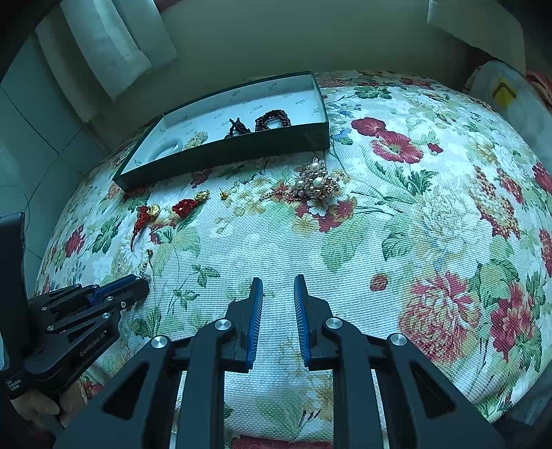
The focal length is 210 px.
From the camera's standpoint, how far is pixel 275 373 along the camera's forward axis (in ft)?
0.373

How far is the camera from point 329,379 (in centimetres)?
10.4

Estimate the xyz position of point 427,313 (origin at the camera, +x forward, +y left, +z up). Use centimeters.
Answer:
(10.9, -10.1, -5.6)

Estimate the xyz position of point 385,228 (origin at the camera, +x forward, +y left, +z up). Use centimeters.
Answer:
(15.1, -8.4, 0.2)

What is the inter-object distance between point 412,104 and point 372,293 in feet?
1.011

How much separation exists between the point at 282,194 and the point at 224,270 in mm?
85

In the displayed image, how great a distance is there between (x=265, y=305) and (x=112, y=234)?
0.821 feet

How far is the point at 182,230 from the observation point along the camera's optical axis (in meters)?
0.200

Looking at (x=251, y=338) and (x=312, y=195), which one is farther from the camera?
(x=312, y=195)

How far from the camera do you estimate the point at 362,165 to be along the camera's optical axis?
19.2 cm

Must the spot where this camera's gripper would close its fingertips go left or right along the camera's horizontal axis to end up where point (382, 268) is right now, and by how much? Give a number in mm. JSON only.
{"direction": "right", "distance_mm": 73}

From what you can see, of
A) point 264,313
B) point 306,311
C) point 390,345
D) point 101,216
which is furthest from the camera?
point 101,216

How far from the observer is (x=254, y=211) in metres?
0.191

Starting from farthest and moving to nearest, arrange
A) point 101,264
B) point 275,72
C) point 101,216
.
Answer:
1. point 275,72
2. point 101,216
3. point 101,264

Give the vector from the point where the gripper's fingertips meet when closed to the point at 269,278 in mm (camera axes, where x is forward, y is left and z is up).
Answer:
(24, 8, 2)

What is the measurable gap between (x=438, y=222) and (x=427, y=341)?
3.80 inches

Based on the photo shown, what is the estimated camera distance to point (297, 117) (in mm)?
263

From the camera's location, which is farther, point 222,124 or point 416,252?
point 222,124

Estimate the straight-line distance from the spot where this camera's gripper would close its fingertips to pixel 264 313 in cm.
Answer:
2.5

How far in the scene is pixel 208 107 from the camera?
0.355m

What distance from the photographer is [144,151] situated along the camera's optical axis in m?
0.323

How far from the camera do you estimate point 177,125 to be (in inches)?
14.57

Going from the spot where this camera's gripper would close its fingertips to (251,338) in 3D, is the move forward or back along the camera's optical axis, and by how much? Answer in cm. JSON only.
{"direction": "back", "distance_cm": 5.9}

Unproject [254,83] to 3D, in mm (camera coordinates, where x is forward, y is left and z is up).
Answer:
(319, 43, 272)

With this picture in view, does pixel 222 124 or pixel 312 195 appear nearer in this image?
pixel 312 195

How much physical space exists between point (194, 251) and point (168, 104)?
2.070 feet

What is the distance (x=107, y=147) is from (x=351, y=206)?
3.194ft
